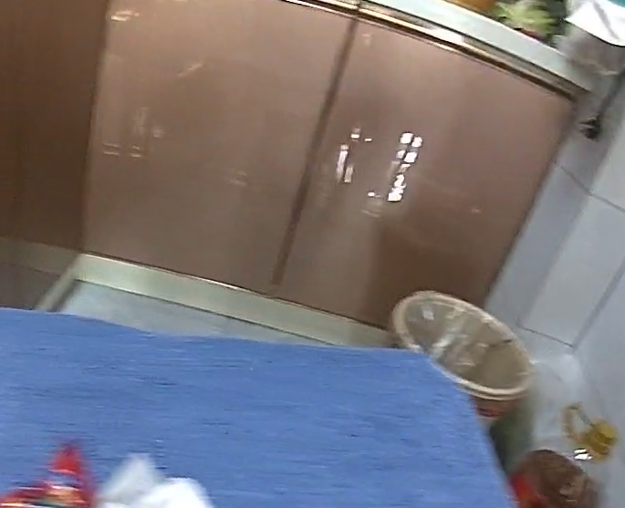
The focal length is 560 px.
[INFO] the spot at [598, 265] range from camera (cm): 96.0
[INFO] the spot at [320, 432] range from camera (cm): 40.1
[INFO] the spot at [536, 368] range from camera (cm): 103.0
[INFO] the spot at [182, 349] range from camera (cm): 43.8
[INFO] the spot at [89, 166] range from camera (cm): 112.4
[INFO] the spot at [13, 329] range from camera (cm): 40.3
